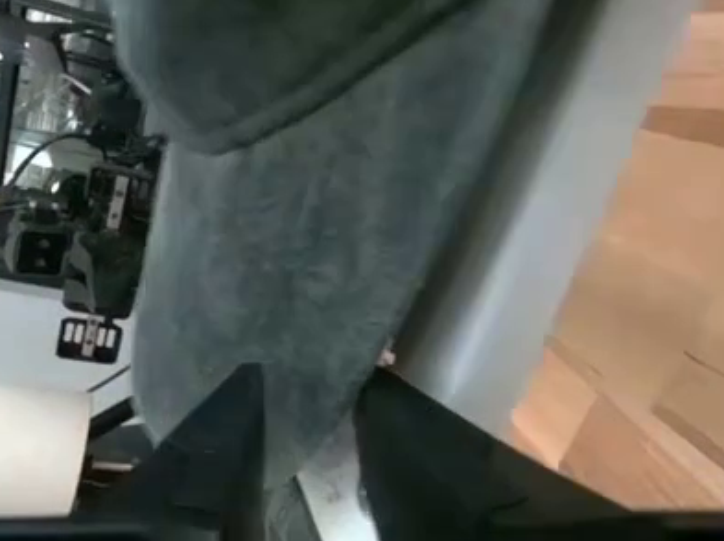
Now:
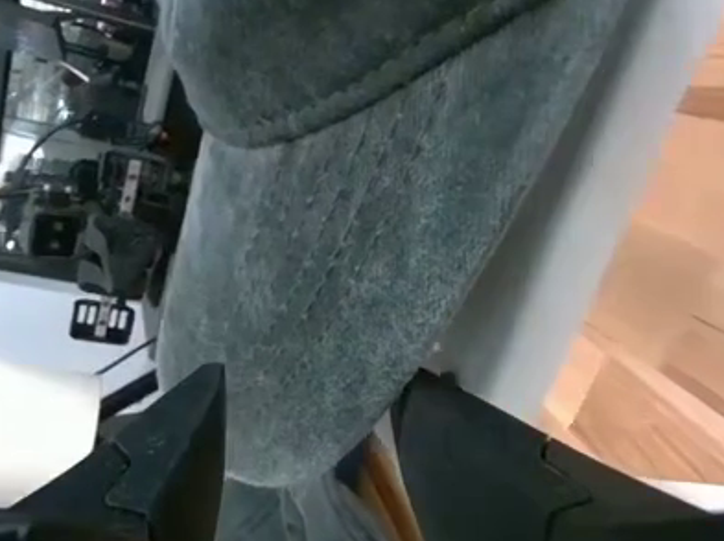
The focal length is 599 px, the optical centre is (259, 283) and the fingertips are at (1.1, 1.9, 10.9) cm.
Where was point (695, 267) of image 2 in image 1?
[685, 301]
